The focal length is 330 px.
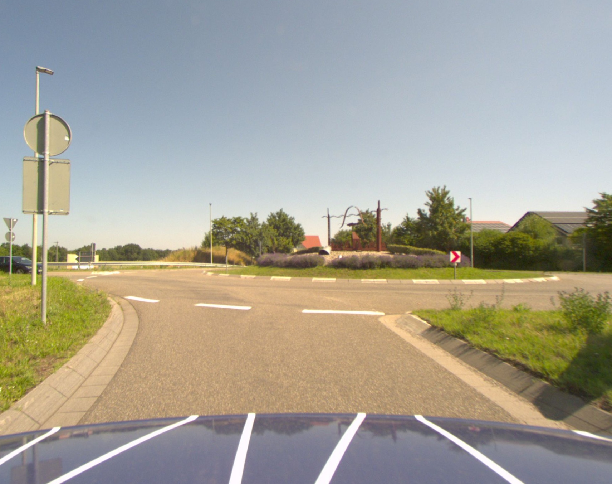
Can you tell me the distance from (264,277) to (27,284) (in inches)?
448

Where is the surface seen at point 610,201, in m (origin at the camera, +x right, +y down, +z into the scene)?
(28.13, -3.76, 36.33)

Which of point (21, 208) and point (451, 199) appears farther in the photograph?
point (451, 199)

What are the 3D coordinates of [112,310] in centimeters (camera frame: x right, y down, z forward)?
(-494, 172, 752)

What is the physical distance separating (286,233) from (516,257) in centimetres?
3150

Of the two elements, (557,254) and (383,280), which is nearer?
(383,280)

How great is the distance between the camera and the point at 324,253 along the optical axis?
2258 centimetres

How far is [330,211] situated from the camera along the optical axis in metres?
26.6

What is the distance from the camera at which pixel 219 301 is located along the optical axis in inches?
378

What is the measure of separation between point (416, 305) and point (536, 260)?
125 feet

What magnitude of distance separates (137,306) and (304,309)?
480cm

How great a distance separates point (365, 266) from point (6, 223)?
19915 millimetres

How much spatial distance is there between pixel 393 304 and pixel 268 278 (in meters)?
9.77

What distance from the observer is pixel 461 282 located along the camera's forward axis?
568 inches

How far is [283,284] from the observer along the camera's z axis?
14362 mm

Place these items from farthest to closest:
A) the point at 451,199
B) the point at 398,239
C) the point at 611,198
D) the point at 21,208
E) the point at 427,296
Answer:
the point at 398,239 > the point at 451,199 > the point at 611,198 > the point at 427,296 > the point at 21,208

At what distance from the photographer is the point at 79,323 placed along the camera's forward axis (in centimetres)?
580

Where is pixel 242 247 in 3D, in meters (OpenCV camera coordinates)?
(-10.07, 0.80, 48.86)

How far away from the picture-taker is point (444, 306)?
29.8ft

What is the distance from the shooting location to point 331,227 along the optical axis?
26376mm

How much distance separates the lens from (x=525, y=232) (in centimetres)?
4579

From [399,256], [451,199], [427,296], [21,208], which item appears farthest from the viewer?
[451,199]

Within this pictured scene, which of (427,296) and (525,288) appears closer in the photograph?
(427,296)
